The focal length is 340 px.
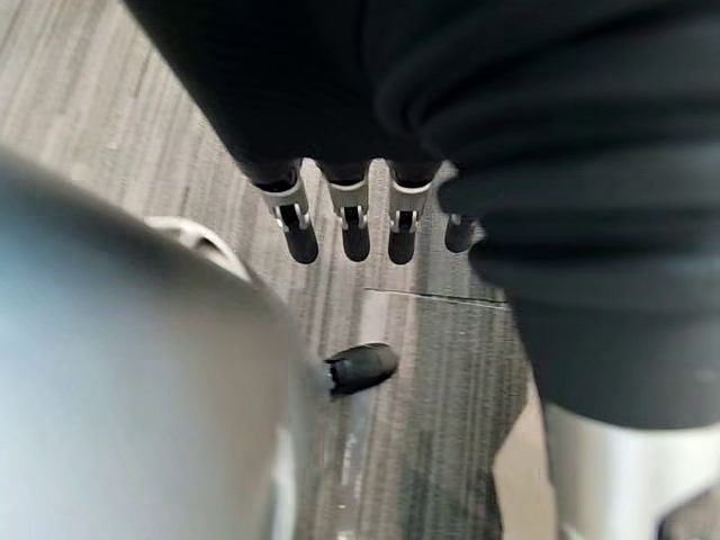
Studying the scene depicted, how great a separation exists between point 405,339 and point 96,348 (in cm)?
45.1

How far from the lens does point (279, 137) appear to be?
81 millimetres

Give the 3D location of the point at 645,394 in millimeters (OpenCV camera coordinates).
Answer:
(43, 18, 53)

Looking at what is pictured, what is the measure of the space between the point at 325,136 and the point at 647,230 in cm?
6.4

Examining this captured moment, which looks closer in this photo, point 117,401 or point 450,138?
point 450,138

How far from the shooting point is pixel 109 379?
0.325 feet

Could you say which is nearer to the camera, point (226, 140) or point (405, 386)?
point (226, 140)

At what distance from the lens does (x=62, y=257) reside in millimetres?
100

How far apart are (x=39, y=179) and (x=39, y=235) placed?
0.029m

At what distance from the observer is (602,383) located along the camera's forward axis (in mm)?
56

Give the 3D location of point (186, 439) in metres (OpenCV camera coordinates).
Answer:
(-0.060, 0.052, 0.111)

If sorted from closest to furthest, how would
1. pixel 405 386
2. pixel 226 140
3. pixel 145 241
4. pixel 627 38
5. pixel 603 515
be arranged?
pixel 627 38, pixel 603 515, pixel 226 140, pixel 145 241, pixel 405 386

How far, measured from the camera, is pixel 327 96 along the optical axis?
0.067 m

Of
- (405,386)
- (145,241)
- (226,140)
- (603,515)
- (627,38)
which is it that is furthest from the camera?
(405,386)

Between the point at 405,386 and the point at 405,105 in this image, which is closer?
the point at 405,105

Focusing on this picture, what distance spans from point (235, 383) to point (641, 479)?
129 mm

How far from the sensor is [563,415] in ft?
0.211

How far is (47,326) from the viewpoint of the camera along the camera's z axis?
0.092 metres

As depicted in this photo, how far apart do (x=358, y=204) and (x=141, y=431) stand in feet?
0.374

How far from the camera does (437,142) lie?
0.062m

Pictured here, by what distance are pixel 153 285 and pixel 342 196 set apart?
8.0 cm

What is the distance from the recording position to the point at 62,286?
0.320 feet

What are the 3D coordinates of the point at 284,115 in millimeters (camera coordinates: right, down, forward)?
(-18, -36, 73)
